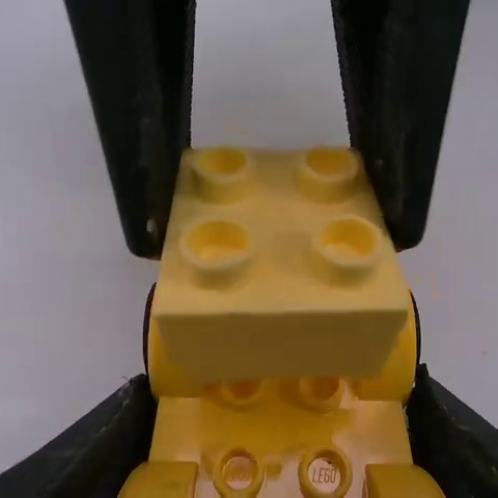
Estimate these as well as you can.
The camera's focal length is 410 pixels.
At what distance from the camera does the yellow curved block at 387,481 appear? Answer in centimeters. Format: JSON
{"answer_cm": 6.9}
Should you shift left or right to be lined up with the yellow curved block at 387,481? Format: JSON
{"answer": "right"}
